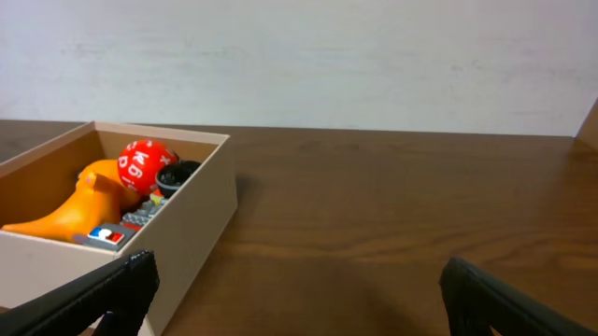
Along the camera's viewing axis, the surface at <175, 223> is 245 mm out.
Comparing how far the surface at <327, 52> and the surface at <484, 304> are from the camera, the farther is the surface at <327, 52>.
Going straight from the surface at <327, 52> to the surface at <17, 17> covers 562 mm.
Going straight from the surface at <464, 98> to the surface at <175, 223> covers 571 mm.
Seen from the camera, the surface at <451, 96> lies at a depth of 582 mm.
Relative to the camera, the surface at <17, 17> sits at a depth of 542 mm.
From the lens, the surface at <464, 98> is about 583 mm away.
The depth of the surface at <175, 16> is 529 mm.
